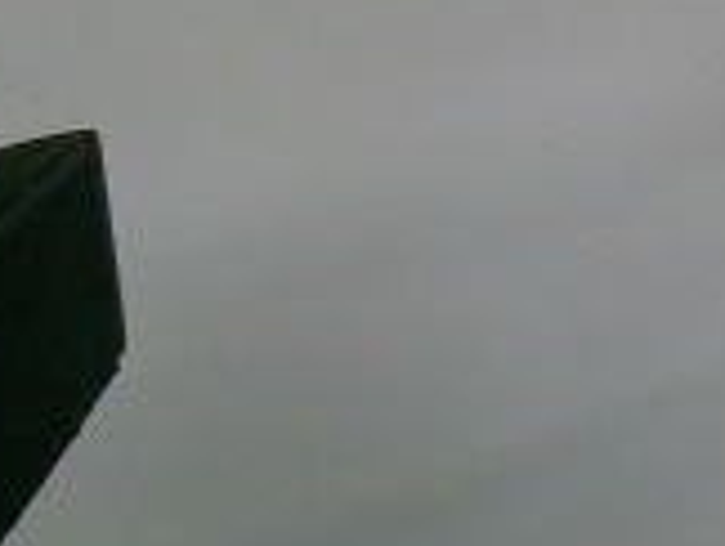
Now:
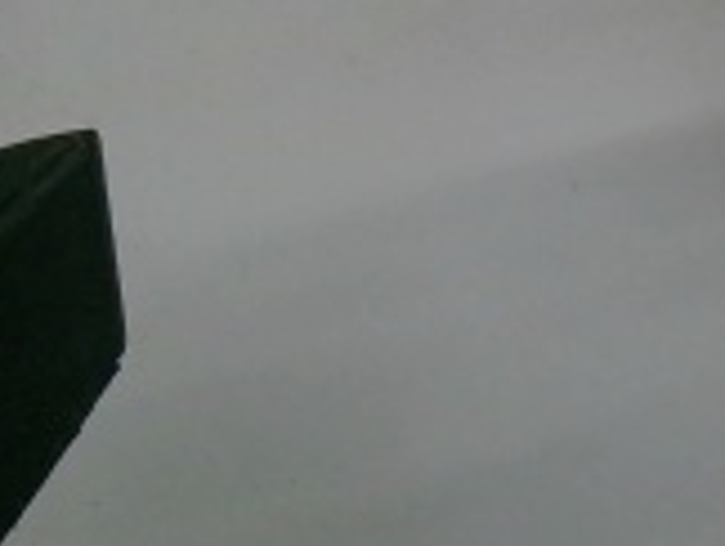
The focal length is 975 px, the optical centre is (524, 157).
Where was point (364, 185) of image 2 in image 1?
[333, 157]
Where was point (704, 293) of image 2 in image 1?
[692, 255]
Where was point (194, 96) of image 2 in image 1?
[153, 71]
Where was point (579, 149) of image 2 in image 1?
[558, 111]
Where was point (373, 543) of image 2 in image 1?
[347, 529]
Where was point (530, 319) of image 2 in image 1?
[508, 290]
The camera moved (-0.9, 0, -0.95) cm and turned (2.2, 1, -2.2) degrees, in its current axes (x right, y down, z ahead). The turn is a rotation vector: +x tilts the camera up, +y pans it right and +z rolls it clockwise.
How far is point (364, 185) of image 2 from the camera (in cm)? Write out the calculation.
Match in image 1: (333, 157)
Lens distortion: small
Corrected for the turn = (333, 157) rotated by (-2.2, -1, 2.2) degrees = (315, 187)
Shift in x = 315 − 364 = -49 px
Pixels from centre = 315 − 524 = -209 px
Depth = (focal length × move right − pixels from centre × move ahead) ÷ shift = (975 × (-0.9) − (-209) × (-0.95)) ÷ (-49) = (-877.5 − 198.55) ÷ (-49) = -1076.05 ÷ (-49) = 22.0 cm
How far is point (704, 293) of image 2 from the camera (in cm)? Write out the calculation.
Match in image 1: (692, 255)
Lens distortion: small
Corrected for the turn = (692, 255) rotated by (-2.2, -1, 2.2) degrees = (671, 299)
Shift in x = 671 − 704 = -33 px
Pixels from centre = 671 − 524 = 147 px
Depth = (focal length × move right − pixels from centre × move ahead) ÷ shift = (975 × (-0.9) − 147 × (-0.95)) ÷ (-33) = (-877.5 − (-139.65)) ÷ (-33) = -737.85 ÷ (-33) = 22.4 cm
